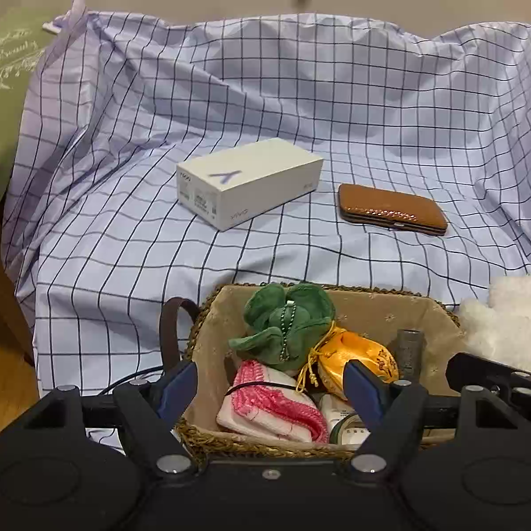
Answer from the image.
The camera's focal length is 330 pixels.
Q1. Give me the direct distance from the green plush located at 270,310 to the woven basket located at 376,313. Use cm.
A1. 11 centimetres

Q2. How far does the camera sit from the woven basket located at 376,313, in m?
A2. 0.32 metres

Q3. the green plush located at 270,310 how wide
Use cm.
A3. 7 centimetres

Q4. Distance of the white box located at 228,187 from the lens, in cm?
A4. 34 centimetres

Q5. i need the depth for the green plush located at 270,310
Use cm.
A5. 28 centimetres

